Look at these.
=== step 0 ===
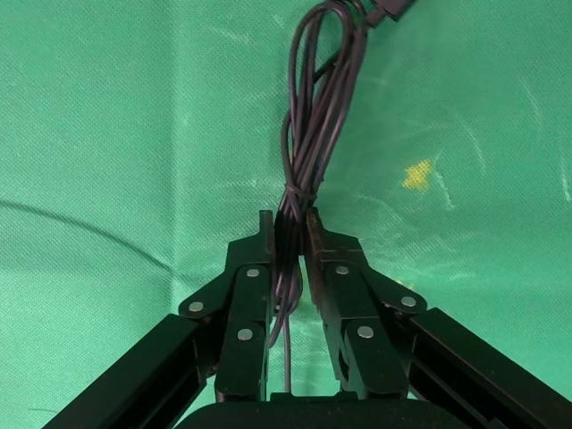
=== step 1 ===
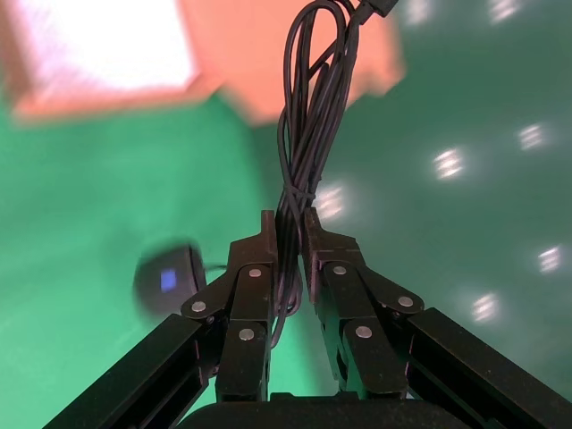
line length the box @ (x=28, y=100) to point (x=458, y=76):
0.528 m.
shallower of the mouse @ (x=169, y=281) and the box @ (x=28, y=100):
The box.
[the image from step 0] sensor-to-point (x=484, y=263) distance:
0.187 m.
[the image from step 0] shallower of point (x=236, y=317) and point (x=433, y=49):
Point (x=236, y=317).
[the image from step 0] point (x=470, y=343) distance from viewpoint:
0.089 m.
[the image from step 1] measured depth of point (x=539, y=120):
0.609 m.
